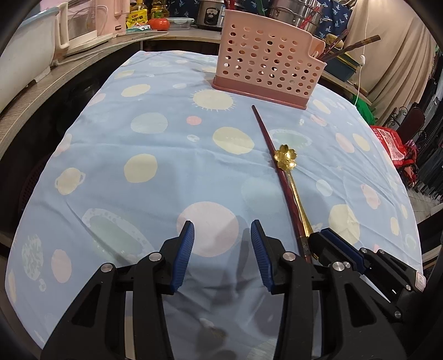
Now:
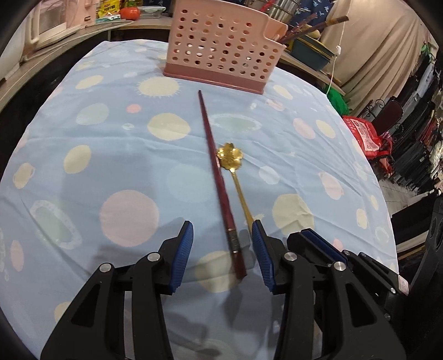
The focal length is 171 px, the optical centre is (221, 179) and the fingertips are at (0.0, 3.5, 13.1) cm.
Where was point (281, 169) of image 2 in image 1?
[333, 182]
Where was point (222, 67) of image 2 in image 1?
[270, 83]
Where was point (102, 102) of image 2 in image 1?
[158, 111]
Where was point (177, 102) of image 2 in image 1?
[235, 116]
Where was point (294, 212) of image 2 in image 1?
[345, 221]
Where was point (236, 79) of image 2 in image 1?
[283, 95]
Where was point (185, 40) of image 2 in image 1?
[236, 55]
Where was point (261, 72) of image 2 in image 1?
[305, 88]
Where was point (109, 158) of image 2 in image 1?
[179, 169]
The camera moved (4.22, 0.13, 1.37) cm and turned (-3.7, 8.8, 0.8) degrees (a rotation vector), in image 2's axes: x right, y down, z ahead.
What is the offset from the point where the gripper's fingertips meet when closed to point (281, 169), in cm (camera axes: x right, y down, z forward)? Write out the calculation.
Match in image 1: (333, 182)
Lens distortion: too large to triangulate
Depth ≈ 18.7 cm
Right of the camera ≈ 6.8 cm
Down from the camera ≈ -1.2 cm
From the fingertips = (right, down, depth) − fingertips = (6.8, -1.2, 18.7) − (0.0, 3.5, 13.1) = (6.8, -4.7, 5.6) cm
Would the fingertips close on that exact spot? no
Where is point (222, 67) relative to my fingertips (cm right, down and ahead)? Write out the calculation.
Match in image 1: (270, 83)
Lens distortion: too large to triangulate
Depth ≈ 23.4 cm
Right of the camera ≈ 0.1 cm
Down from the camera ≈ -18.1 cm
From the fingertips = (right, down, depth) − fingertips = (0.1, -18.1, 23.4) − (0.0, 3.5, 13.1) = (0.1, -21.6, 10.3) cm
Would the fingertips close on that exact spot? no
